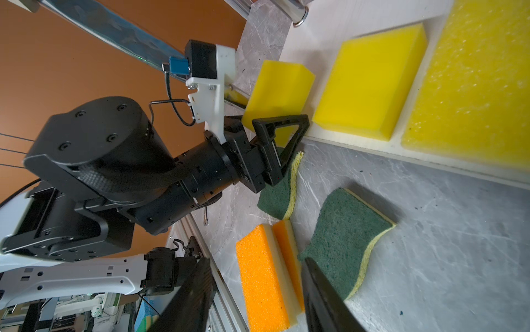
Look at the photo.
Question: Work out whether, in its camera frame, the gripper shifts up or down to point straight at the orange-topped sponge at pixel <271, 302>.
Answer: Seen from the hand camera, aiming at the orange-topped sponge at pixel <271, 302> calls for a shift down.

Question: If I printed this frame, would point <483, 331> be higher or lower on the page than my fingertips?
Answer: Point <483, 331> is lower in the frame.

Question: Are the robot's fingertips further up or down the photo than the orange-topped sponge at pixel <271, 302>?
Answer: In the photo, the robot's fingertips appear further up.

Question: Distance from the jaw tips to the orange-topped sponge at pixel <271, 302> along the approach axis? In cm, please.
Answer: The remaining forward travel before the fingers are even with the orange-topped sponge at pixel <271, 302> is 6.9 cm.

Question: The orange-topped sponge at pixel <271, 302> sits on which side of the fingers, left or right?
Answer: To bring the tool in line with the orange-topped sponge at pixel <271, 302>, nudge it right.

